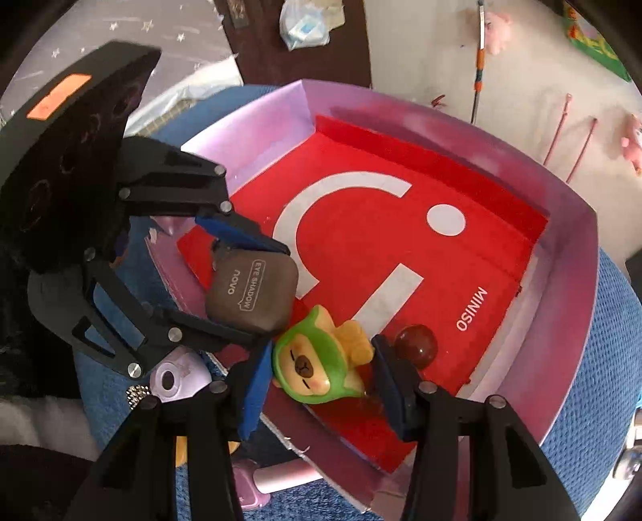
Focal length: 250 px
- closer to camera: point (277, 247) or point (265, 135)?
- point (277, 247)
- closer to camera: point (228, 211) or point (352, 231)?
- point (228, 211)
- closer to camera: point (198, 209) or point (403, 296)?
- point (198, 209)
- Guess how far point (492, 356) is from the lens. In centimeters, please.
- 12.6cm
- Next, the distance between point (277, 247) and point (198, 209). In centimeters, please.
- 5.2cm
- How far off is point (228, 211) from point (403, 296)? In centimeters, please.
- 12.2cm
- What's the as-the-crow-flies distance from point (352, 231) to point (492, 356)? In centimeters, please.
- 13.9cm
